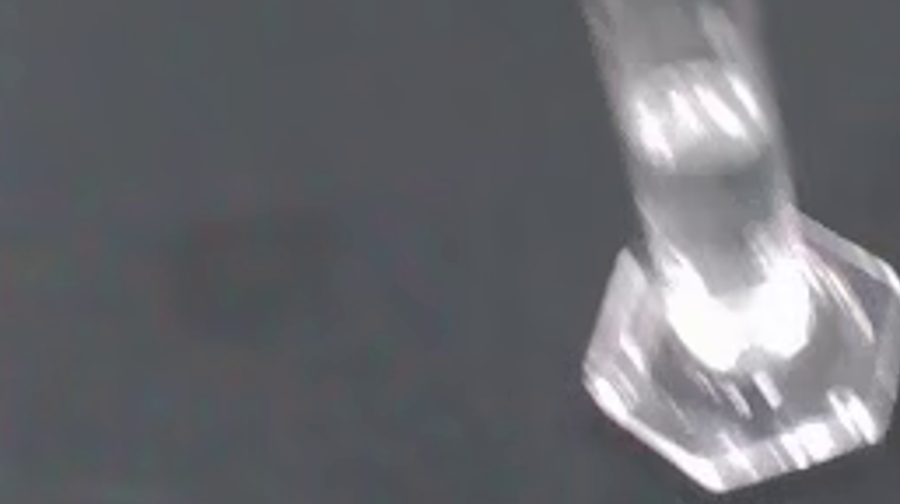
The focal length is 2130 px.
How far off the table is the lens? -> The camera is at 32.9 cm.
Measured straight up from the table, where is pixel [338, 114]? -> Its height is 0.0 cm.
